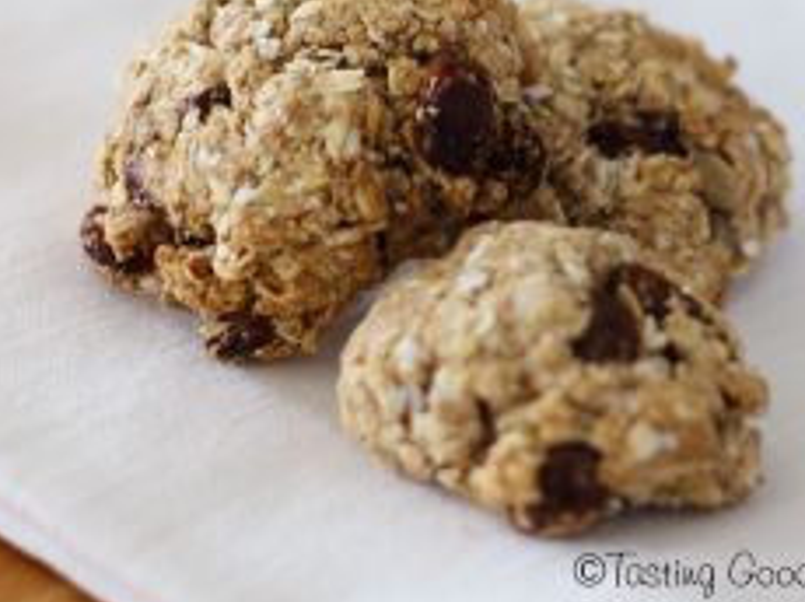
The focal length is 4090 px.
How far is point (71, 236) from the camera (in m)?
0.594
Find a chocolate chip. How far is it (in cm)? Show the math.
Location: (456, 117)
Edges: (449, 57), (460, 173)
Size in pixels = √((460 - 449)² + (173 - 57)²) = 117 px
Physical size ≈ 1.6 cm
Distance from the camera = focal length × physical size / size in pixels = 4090 × 1.6 / 117 = 55.9 cm
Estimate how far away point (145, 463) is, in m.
0.544
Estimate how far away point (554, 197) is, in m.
0.573
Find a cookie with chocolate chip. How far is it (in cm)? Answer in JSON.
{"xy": [316, 134], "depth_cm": 55.4}
